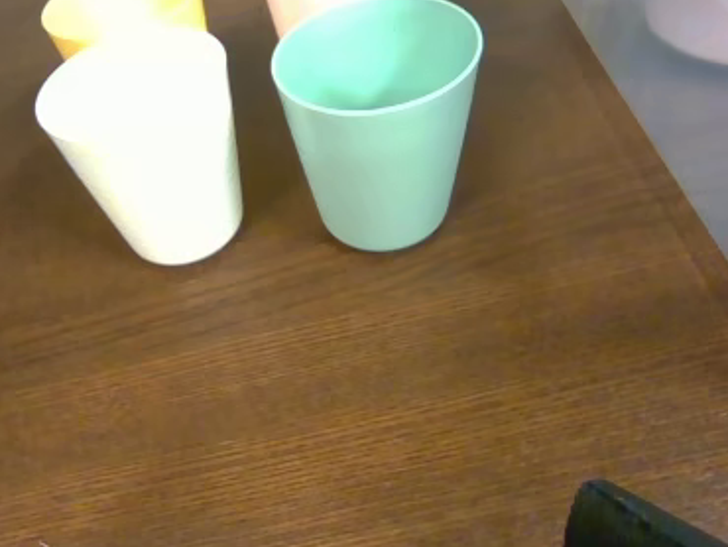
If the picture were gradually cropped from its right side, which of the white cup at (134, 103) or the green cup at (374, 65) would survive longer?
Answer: The white cup
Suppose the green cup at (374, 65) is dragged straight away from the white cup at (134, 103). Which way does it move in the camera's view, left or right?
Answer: Right
